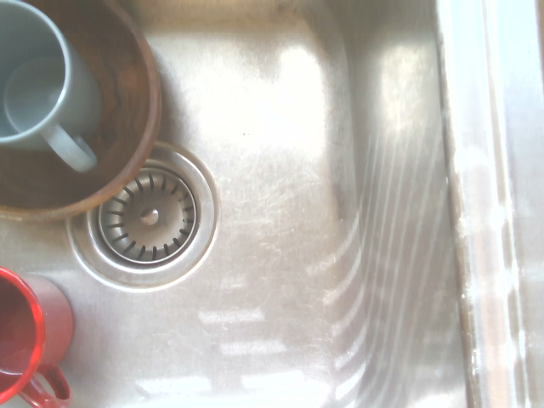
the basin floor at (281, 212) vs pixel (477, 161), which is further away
the basin floor at (281, 212)

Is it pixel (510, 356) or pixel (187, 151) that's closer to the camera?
pixel (510, 356)

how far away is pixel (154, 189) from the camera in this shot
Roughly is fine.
~0.31 m

